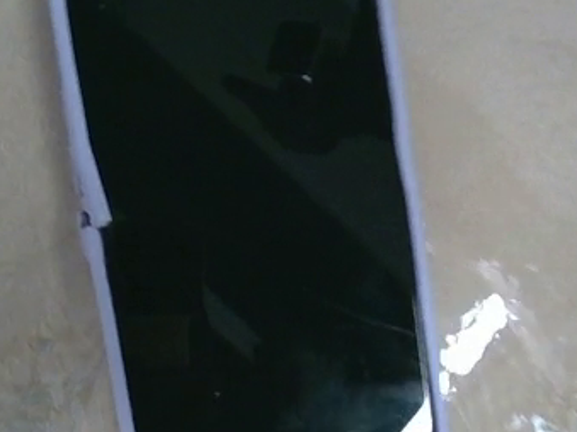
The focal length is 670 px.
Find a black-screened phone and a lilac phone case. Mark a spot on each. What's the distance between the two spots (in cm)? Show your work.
Black-screened phone: pixel (254, 199), depth ~ 14.8 cm
Lilac phone case: pixel (409, 147), depth ~ 15.4 cm
Difference in the image plane ~ 3.8 cm
Depth difference = 15.4 - 14.8 = 0.6 cm
Distance = sqrt(difference in the image plane**2 + depth difference**2) = sqrt(3.8**2 + 0.6**2) = 3.8 cm
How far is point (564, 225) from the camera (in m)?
0.177
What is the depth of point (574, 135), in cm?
17.7
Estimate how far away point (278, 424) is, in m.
0.152
